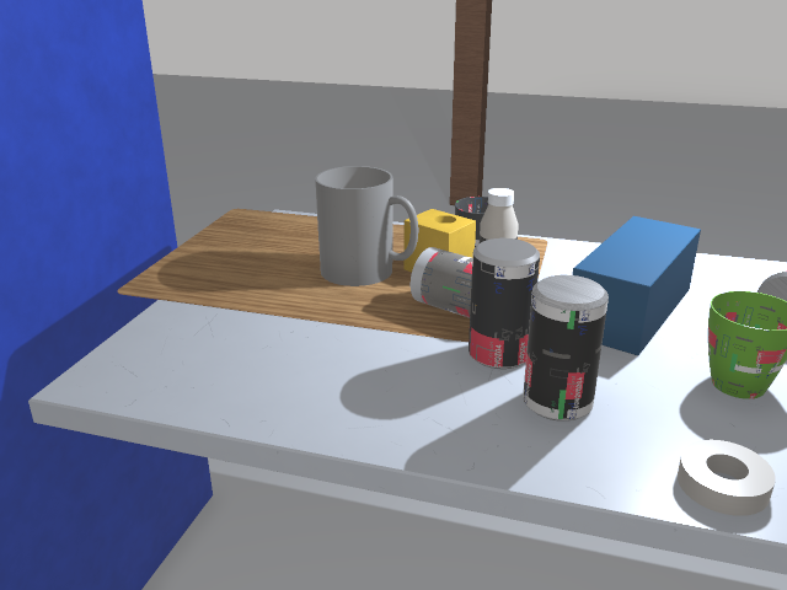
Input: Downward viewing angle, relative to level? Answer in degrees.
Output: 26 deg
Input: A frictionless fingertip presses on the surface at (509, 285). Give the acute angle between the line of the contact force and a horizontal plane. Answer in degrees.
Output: 0 deg
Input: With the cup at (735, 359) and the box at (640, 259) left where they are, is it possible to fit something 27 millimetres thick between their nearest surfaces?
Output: yep
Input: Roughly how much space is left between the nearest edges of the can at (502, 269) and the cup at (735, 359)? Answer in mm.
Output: 164 millimetres
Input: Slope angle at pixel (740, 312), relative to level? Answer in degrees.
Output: 83 deg
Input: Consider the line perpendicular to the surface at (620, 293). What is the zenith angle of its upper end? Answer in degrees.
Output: 90 deg
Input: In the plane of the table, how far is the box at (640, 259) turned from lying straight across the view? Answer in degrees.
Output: 55 deg
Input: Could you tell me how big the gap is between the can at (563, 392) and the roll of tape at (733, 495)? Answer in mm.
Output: 94 millimetres
